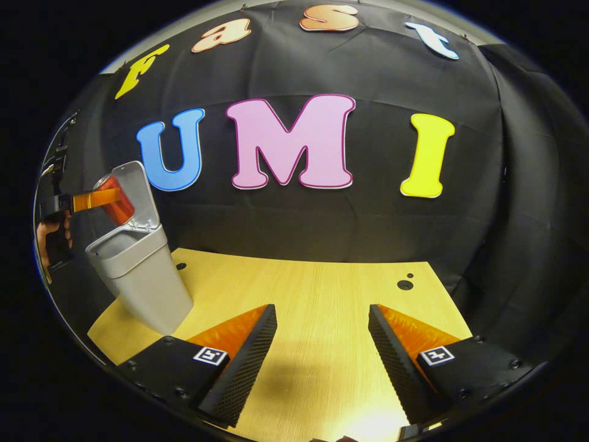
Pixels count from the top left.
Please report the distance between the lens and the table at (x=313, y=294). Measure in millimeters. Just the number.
533

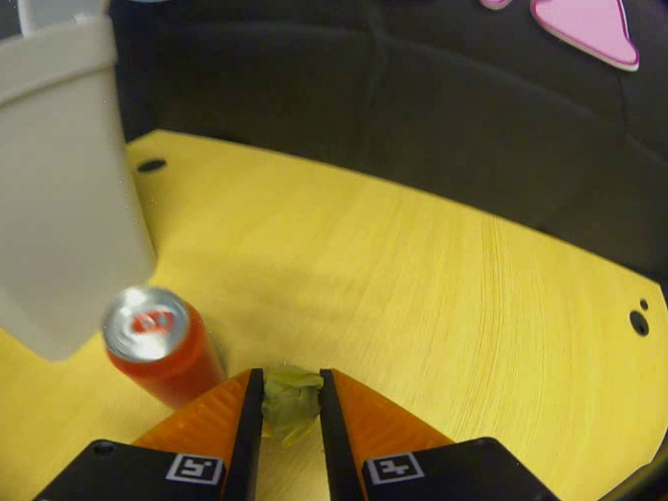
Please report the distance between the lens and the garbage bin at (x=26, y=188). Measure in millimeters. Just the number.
120

